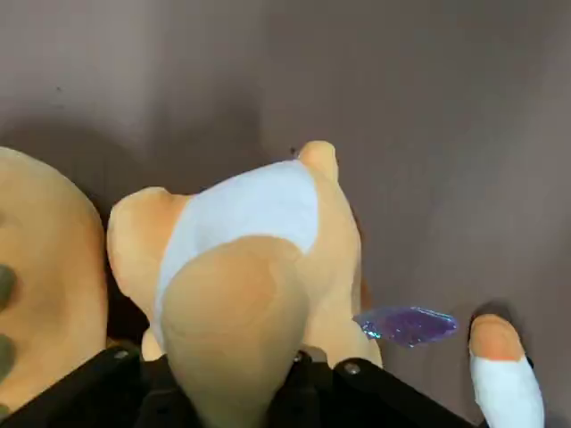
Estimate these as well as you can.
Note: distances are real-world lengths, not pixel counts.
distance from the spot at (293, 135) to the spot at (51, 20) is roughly 144 mm
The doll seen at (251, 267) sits 108 mm from the camera.
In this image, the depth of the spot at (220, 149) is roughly 215 mm.
